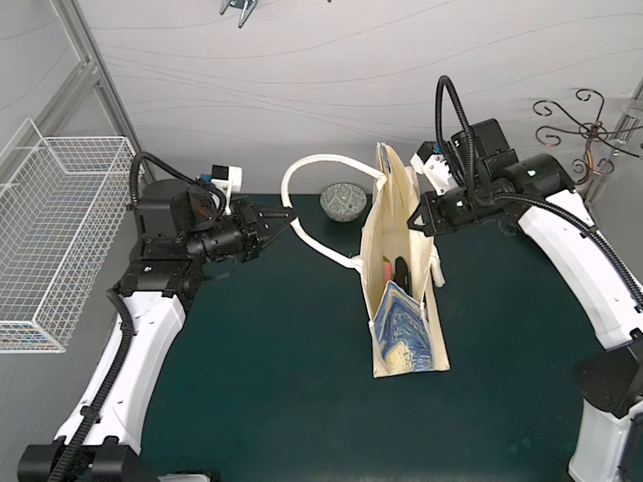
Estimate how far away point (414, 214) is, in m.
0.759
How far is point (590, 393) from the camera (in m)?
0.540
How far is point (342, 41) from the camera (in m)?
0.944
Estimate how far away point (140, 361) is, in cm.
47.2
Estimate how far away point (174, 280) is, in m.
0.554
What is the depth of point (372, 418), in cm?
87.2
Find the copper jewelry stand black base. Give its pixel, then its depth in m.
(597, 130), 0.912 m
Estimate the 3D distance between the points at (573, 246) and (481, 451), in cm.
48.9
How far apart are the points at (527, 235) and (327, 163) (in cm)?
34.8
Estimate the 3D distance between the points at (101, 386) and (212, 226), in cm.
26.0
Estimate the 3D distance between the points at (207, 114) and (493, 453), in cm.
93.5
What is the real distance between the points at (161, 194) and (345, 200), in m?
0.670
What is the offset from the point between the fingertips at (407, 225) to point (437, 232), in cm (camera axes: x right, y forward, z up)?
3.4, -10.6, -1.4
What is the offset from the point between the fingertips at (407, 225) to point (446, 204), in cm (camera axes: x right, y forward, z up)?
4.7, -11.0, 2.8
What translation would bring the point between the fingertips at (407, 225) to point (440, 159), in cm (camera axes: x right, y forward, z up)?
4.3, -7.9, 10.0
